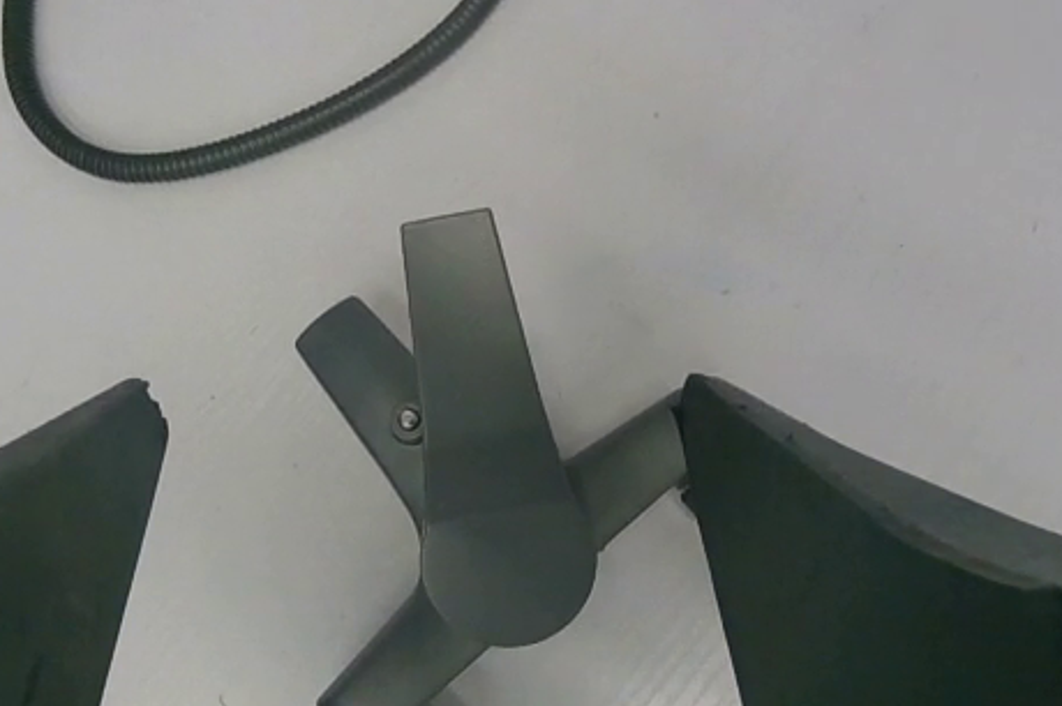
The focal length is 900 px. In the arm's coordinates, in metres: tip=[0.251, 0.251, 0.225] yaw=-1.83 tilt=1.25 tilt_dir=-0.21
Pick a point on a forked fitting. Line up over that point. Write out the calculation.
Forked fitting: at (485, 467)
Spot straight below the gripper: (486, 497)
Error right in the image ≈ 0.001 m
Error up in the image ≈ 0.008 m
Image right, in the arm's axes = (cos(yaw), sin(yaw)) = (cos(-1.83), sin(-1.83)) = (-0.256, -0.967)
Image up, in the arm's axes = (-sin(yaw), cos(yaw)) = (0.967, -0.256)
Move = error right · image right + error up · image up = 0.001 · (-0.256, -0.967) + 0.008 · (0.967, -0.256) = (0.007, -0.003) m
New position = tip + move = (0.251, 0.251) + (0.007, -0.003) = (0.258, 0.248) m
Distance to move = √(0.007² + (-0.003)²) = 0.008 m
Lined up before the move (within 0.02 m)? 0.008 < 0.02, so yes
